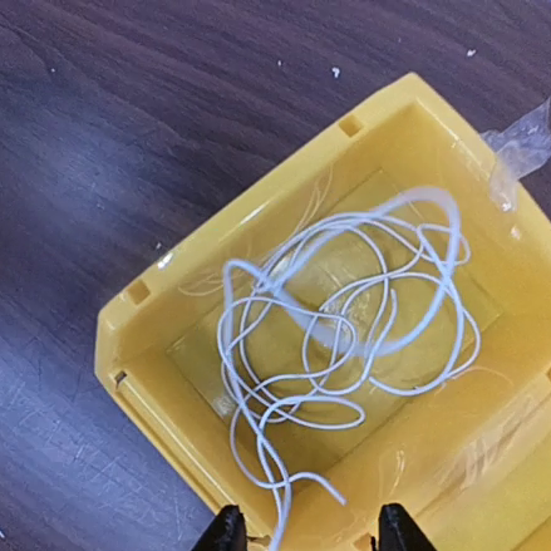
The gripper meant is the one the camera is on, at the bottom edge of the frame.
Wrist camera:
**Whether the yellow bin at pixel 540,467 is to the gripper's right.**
yes

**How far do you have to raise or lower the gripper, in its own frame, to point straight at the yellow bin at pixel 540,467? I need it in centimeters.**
It's 8.2 cm down in the gripper's frame.

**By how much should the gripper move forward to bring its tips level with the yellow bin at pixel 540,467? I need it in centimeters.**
About 8.5 cm, forward only.

